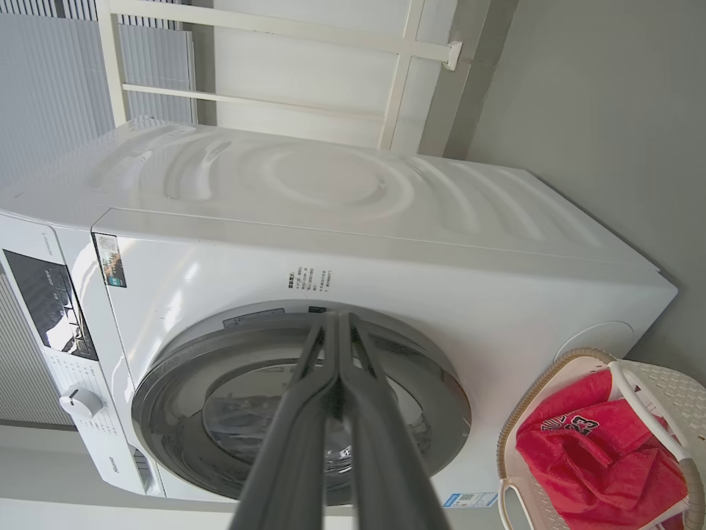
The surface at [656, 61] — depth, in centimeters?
The camera is separated from the surface at [656, 61] by 53.2 centimeters.
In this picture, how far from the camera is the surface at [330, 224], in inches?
The surface at [330, 224] lies at roughly 16.4 inches from the camera.
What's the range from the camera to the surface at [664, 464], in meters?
The camera sees the surface at [664, 464] at a depth of 0.358 meters.
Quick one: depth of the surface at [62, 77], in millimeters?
The distance from the camera to the surface at [62, 77] is 996 millimeters.
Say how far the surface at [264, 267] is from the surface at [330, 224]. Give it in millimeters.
The estimated distance from the surface at [330, 224] to the surface at [264, 267] is 90 millimeters.
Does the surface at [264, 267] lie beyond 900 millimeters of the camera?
No.
